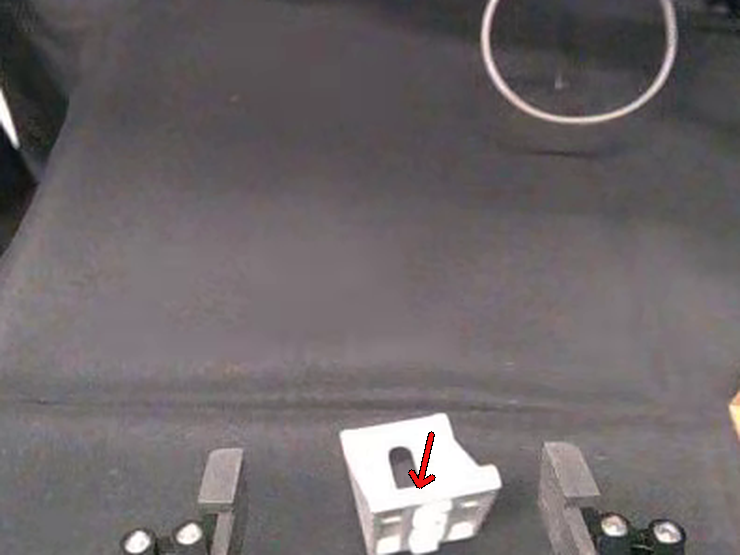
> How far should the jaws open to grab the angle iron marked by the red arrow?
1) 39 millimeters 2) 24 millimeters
1) 39 millimeters
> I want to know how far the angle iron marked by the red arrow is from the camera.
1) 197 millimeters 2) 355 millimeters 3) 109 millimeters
1) 197 millimeters
